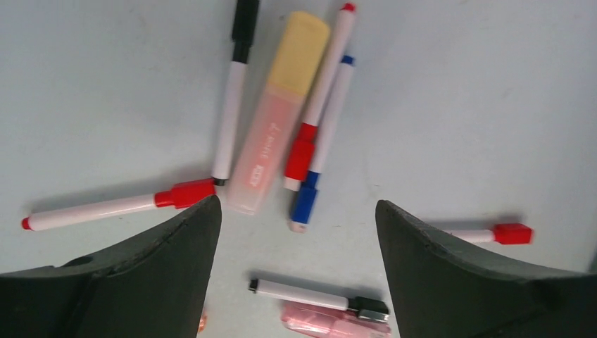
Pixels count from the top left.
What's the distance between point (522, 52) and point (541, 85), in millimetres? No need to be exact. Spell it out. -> twenty-nine millimetres
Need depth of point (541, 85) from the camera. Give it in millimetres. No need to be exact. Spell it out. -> two hundred nine millimetres
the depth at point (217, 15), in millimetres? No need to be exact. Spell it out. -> one hundred sixty-four millimetres
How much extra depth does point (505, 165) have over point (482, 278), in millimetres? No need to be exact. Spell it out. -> one hundred fifty-eight millimetres
